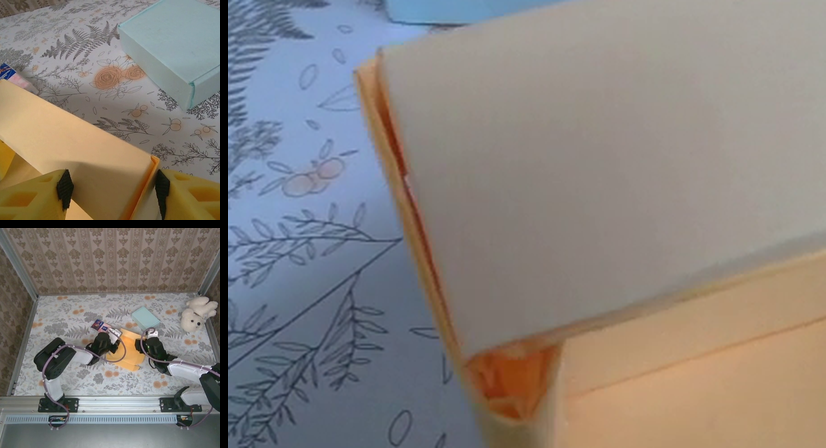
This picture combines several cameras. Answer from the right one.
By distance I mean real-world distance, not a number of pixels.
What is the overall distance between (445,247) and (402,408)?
0.108 metres

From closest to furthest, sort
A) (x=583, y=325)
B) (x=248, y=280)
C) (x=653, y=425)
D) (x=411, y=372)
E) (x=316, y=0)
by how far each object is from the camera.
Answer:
(x=583, y=325) → (x=653, y=425) → (x=411, y=372) → (x=248, y=280) → (x=316, y=0)

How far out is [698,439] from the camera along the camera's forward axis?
136mm

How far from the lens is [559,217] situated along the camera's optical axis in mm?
60

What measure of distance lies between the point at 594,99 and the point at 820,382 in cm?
10.2

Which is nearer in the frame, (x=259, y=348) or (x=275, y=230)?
(x=259, y=348)

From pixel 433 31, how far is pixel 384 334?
0.121 metres

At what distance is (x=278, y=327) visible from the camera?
0.574ft

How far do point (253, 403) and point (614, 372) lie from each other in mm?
85

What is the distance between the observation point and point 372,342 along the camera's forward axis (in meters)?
0.169

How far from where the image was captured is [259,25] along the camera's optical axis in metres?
0.259

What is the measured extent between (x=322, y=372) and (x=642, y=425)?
3.05 inches

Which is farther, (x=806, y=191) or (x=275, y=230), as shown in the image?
(x=275, y=230)

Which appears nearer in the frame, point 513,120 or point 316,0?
point 513,120

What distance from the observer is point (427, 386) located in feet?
0.528

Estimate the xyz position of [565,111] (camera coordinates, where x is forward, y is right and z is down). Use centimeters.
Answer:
(6.6, 0.4, -1.0)

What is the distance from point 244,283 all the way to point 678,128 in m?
0.152

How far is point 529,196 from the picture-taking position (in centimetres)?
6.2

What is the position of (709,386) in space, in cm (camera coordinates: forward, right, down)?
(14.2, 3.8, 3.3)

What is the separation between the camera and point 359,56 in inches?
9.49

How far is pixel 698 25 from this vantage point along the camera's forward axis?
7.1 centimetres

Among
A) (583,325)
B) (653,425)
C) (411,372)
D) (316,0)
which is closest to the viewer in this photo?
(583,325)

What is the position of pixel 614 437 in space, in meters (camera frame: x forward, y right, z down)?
(0.139, 0.017, 0.043)
